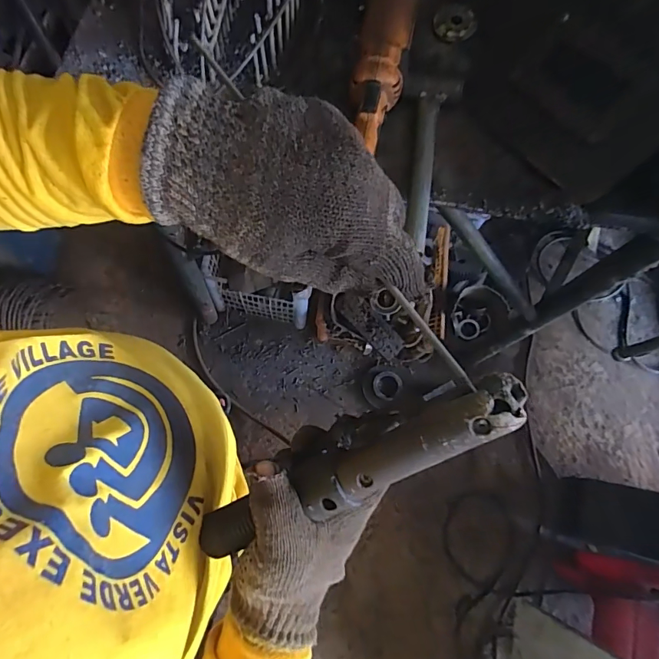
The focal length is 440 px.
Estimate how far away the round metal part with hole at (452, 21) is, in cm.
58.8
